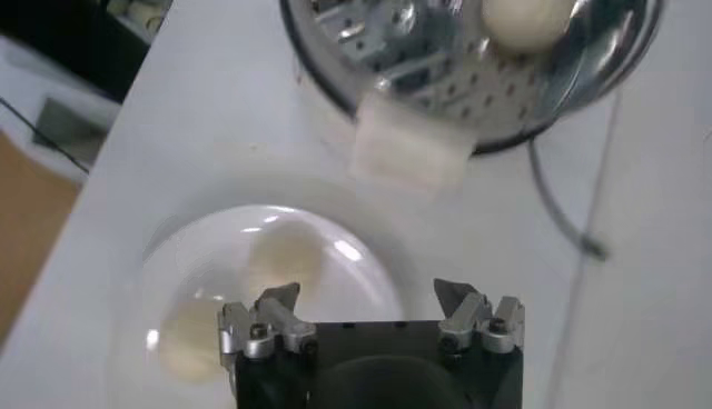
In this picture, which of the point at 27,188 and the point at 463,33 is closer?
the point at 463,33

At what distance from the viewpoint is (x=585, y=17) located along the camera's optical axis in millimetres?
304

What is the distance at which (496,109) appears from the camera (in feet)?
1.038

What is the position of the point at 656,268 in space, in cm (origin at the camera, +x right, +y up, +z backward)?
(39.4, -7.6, -47.9)

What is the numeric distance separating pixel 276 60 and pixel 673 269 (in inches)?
23.02

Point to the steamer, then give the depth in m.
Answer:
[367, 46], 0.310 m

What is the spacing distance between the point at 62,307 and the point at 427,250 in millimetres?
407

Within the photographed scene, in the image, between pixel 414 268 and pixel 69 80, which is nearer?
pixel 414 268

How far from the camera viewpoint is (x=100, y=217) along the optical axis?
1.323 feet

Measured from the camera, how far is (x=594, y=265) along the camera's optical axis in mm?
469

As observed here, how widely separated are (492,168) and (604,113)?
0.622 feet

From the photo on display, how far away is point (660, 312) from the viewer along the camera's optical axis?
0.471 m

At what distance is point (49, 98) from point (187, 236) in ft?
2.743

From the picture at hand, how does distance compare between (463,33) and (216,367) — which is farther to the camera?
(216,367)

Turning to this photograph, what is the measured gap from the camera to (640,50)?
0.836 ft

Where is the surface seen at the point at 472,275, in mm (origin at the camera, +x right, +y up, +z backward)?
(139, -78, -448)

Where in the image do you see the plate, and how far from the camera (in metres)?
[367,278], 0.413 metres

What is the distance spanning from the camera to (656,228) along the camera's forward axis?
0.488 metres

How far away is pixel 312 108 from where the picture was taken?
0.451 metres
